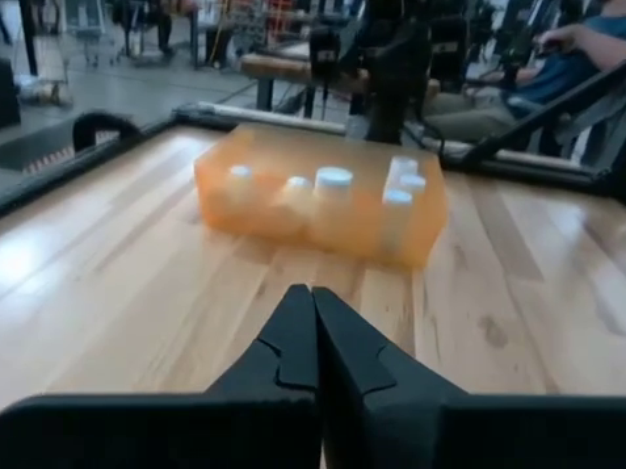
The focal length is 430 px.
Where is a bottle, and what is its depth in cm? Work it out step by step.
Location: (332, 184)
Opposite edges: (329, 244), (334, 167)
Span in pixels = √((334 − 329)² + (244 − 167)²) = 77 px
Real span ≈ 7.6 cm
Distance from the camera = focal length × real span / span in pixels = 430 × 7.6 / 77 = 42.4 cm
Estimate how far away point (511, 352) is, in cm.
32.6
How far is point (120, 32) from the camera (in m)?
4.737
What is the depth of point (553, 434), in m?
0.035
